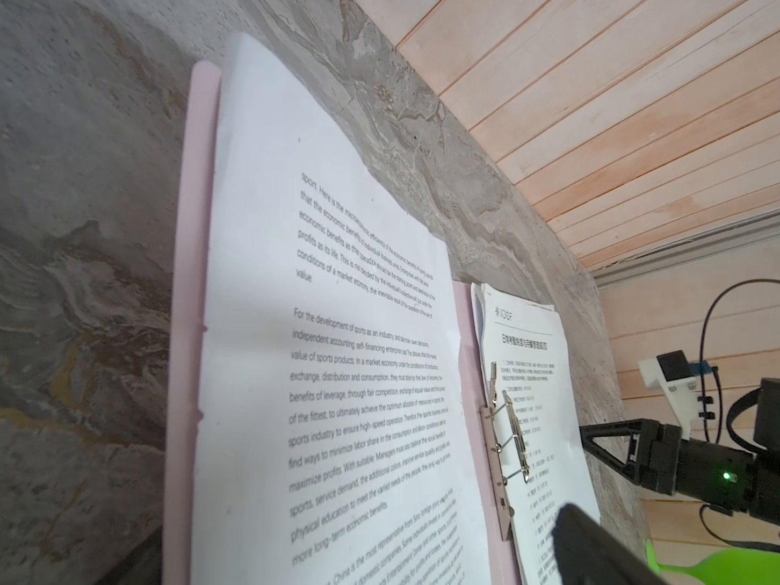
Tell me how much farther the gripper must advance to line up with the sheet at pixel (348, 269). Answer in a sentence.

Measured along the approach axis, the fingertips are short of the sheet at pixel (348, 269) by 10.5 centimeters.

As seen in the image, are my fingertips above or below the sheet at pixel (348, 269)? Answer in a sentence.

The fingertips appear below the sheet at pixel (348, 269) in the image.

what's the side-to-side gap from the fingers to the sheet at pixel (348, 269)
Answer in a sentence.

For the fingers to line up with the sheet at pixel (348, 269), the hand should shift 1.1 centimeters to the left.

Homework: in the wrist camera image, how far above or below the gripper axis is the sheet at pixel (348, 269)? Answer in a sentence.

Relative to where the jaws point in the wrist view, the sheet at pixel (348, 269) is 3.0 centimeters up.

